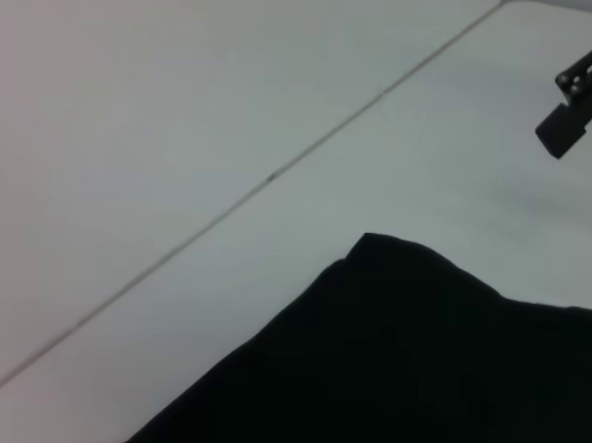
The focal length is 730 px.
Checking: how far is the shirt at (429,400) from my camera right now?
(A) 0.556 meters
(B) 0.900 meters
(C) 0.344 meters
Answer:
C
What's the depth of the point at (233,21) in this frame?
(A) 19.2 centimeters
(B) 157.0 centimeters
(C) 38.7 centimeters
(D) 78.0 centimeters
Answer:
D
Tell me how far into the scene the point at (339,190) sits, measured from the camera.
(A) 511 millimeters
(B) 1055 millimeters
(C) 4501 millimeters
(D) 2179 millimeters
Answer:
A
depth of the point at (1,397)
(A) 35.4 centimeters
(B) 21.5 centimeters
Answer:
A
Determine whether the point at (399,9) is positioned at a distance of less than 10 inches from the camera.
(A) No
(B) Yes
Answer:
A
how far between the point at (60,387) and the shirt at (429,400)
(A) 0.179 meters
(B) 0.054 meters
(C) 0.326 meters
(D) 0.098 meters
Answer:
A
